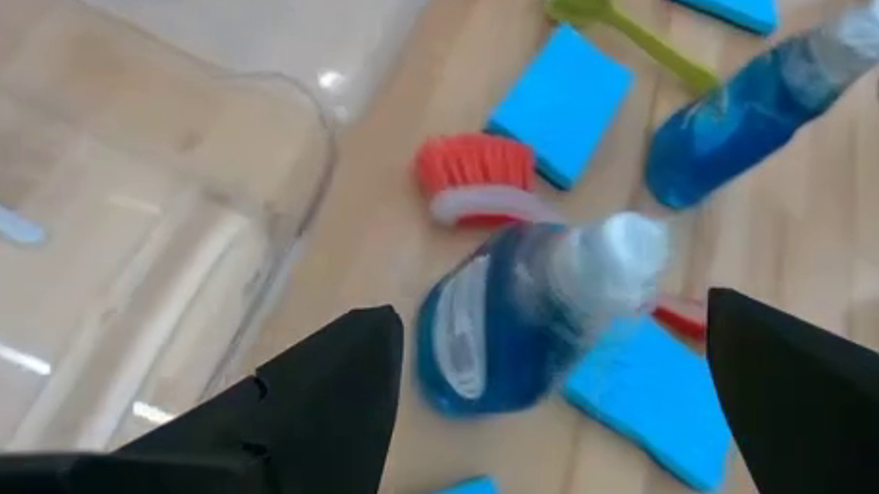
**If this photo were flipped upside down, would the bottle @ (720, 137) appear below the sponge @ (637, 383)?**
Yes

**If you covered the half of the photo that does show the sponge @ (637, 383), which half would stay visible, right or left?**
Left

